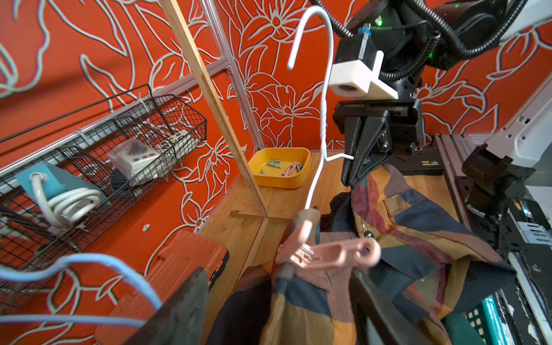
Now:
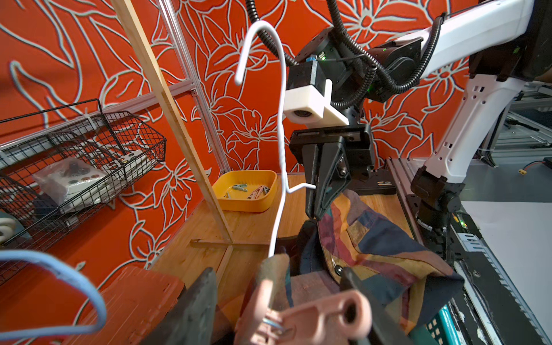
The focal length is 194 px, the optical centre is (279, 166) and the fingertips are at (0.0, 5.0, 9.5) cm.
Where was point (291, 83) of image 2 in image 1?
[339, 57]
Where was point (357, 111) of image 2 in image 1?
[412, 82]
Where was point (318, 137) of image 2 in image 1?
[363, 109]
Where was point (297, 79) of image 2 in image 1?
[345, 53]
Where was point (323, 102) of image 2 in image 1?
[371, 76]
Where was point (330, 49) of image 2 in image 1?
[388, 11]
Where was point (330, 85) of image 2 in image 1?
[381, 57]
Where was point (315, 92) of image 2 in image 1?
[363, 67]
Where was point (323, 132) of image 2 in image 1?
[368, 104]
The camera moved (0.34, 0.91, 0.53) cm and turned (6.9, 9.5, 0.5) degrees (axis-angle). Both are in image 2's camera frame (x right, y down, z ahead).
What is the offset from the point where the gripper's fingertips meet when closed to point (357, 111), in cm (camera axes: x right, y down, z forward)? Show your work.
Match in image 1: (412, 82)
Lens distortion: small
With the camera's turn undone = (412, 82) rotated by (-6.9, -9.5, -0.5) degrees = (364, 114)
Shift in x = 364 - 357 = 7 px, too small to triangulate
Estimated depth ≈ 27.3 cm
Right of the camera ≈ 11.1 cm
Down from the camera ≈ -7.3 cm
Offset = (right, down, depth) - fingertips = (11.1, -7.3, 27.3) - (0.0, 5.0, 9.5) = (11.1, -12.3, 17.8) cm
Between the fingers? no
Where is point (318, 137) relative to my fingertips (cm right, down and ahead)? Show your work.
Match in image 1: (363, 109)
Lens distortion: small
With the camera's turn undone = (363, 109) rotated by (-6.9, -9.5, -0.5) degrees = (325, 135)
Shift in x = 325 - 318 = 7 px, too small to triangulate
Estimated depth ≈ 23.7 cm
Right of the camera = (x - centre x) · depth / focal length = (318 - 279) · 23.7 / 194 = 4.8 cm
Down from the camera = (y - centre y) · depth / focal length = (137 - 166) · 23.7 / 194 = -3.5 cm
Offset = (right, down, depth) - fingertips = (4.8, -3.5, 23.7) - (0.0, 5.0, 9.5) = (4.8, -8.5, 14.2) cm
Between the fingers? no
